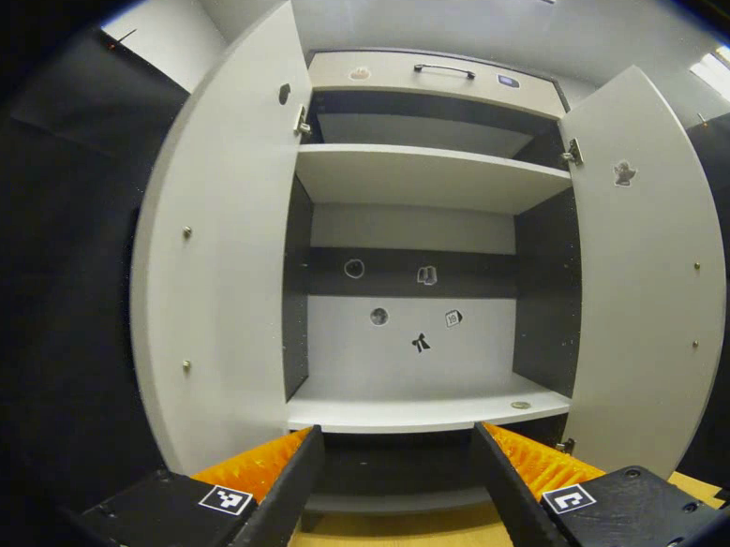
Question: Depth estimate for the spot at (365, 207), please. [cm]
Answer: 63.7 centimeters

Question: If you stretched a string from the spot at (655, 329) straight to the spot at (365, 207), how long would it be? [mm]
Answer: 579 millimeters

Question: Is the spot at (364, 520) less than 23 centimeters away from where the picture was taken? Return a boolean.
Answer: False

